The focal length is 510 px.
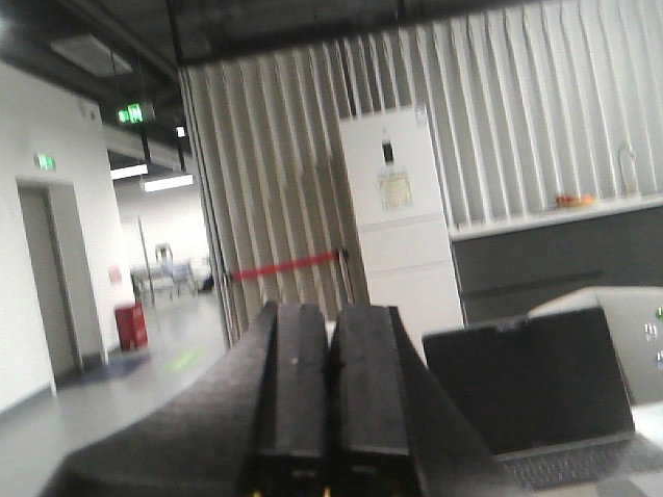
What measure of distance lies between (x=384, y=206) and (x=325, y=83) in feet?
4.233

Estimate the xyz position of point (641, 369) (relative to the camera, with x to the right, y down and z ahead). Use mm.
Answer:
(640, 249, 1074)

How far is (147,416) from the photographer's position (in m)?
0.076

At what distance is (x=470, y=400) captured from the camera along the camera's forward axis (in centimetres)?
83.4

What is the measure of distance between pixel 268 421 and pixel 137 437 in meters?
0.020

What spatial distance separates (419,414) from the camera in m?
0.082

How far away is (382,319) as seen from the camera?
0.359 feet

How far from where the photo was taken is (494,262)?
11.316 ft

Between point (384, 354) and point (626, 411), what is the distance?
892mm

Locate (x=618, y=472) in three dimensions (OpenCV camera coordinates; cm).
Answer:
(39.6, 30.9, 72.3)

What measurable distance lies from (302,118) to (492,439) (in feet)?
11.453

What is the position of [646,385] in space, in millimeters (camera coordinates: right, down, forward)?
(642, 278, 1061)

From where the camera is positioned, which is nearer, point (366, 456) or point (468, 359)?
point (366, 456)

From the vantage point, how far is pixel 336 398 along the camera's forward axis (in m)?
0.087

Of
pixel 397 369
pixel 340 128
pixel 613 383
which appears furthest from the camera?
pixel 340 128

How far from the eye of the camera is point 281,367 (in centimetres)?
9.5

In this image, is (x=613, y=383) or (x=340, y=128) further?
(x=340, y=128)

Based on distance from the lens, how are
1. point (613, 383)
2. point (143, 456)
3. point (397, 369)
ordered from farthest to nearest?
point (613, 383), point (397, 369), point (143, 456)

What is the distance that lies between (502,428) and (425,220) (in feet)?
8.329

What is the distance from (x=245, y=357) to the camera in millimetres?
94

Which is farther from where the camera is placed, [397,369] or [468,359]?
[468,359]

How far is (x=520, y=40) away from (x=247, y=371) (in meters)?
4.335

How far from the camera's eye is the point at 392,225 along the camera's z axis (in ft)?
10.909
